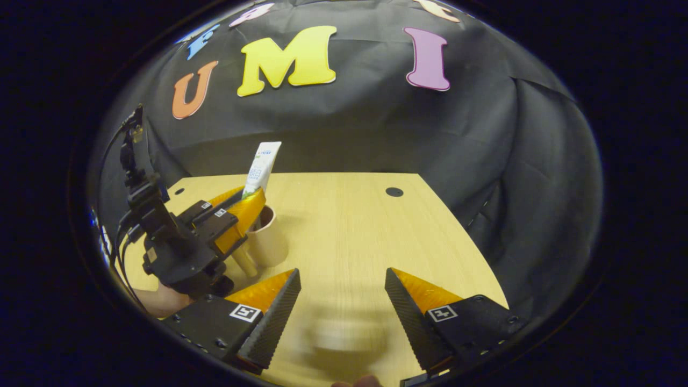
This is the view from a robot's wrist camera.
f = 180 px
How far into the scene is point (x=462, y=280), counting from the camera? Use a full sentence.

The distance from the camera to point (x=462, y=280) is 23.3 cm.

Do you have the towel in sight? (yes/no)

no

Point (x=212, y=191) from point (x=467, y=279), distance? Use a full sentence.

The Euclidean distance from point (x=212, y=191) to point (x=467, y=279) measures 78.0 cm.

Please compute the straight-line distance between point (x=440, y=99) and the counter at (x=349, y=215). Use a full sentence. Answer not visible if you can't see it.

The segment joining point (x=440, y=99) and the counter at (x=349, y=215) has a length of 49.7 cm.

Where in the image do you see the tube, and how far from the camera (in centimeters)? Answer not visible if you can't see it.

(x=262, y=171), 20.5 cm

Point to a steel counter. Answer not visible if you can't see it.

not visible

